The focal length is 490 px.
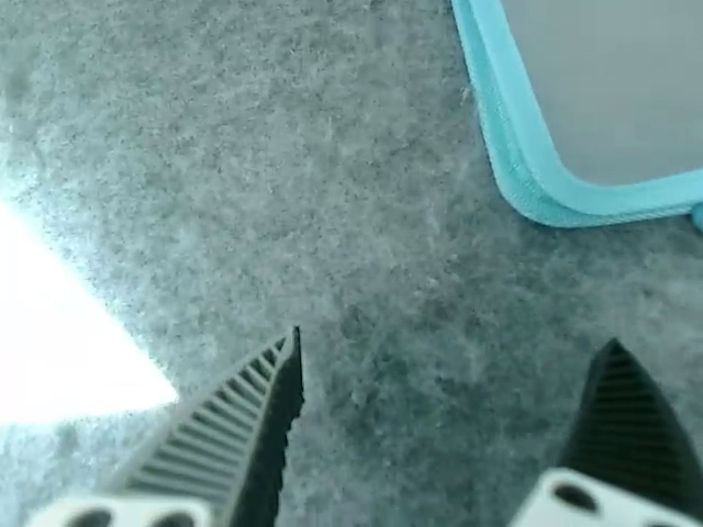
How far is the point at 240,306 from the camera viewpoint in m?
0.162

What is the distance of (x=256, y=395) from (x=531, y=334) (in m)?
0.088

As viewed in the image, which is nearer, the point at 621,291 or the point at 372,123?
the point at 621,291

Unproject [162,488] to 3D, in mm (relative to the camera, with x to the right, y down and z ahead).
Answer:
(-29, 35, 78)

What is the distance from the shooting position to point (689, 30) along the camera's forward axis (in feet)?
0.576

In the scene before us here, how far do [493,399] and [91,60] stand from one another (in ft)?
0.672

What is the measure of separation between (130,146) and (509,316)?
0.150m

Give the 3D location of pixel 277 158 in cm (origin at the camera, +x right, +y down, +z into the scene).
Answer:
(-2.6, -3.9, 17.9)

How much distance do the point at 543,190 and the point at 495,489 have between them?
0.084m

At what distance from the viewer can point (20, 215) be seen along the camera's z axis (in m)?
0.186

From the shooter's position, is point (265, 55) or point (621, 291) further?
point (265, 55)

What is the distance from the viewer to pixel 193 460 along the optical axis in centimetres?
8.3

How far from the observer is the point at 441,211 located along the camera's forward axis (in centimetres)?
16.5

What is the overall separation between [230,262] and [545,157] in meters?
0.103

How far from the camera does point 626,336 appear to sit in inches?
5.69

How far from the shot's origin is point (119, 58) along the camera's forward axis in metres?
0.206

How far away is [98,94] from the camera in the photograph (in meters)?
0.201

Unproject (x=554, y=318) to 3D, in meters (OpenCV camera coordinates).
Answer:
(0.061, 0.016, 0.149)

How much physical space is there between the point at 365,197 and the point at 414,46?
0.214ft

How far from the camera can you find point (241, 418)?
0.093 m
